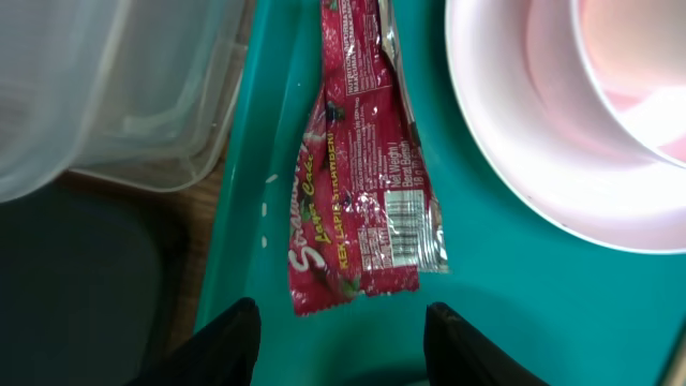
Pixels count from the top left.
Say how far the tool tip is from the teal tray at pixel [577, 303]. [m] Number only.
0.136
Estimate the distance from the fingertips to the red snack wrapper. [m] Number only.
0.058
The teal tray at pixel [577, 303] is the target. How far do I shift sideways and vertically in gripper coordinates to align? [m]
0.113 right, 0.049 down
